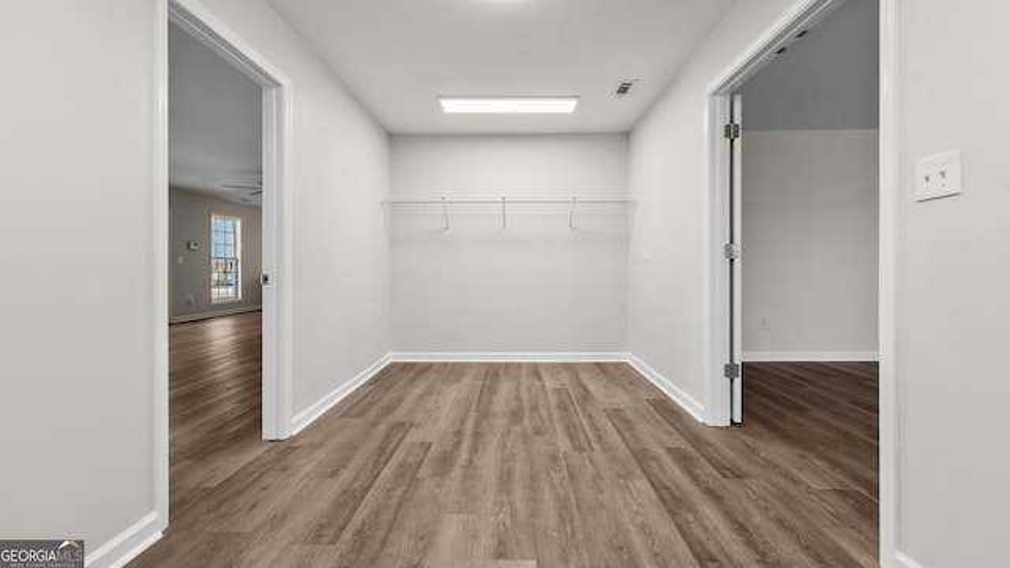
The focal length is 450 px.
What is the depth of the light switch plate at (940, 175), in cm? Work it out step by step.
Endpoints: (938, 153), (938, 198)
True span ≈ 12.9 cm
Apparent span = 198 - 153 = 45 px
Depth = focal length · true span / apparent span = 450 · 12.9 / 45 = 129.0 cm
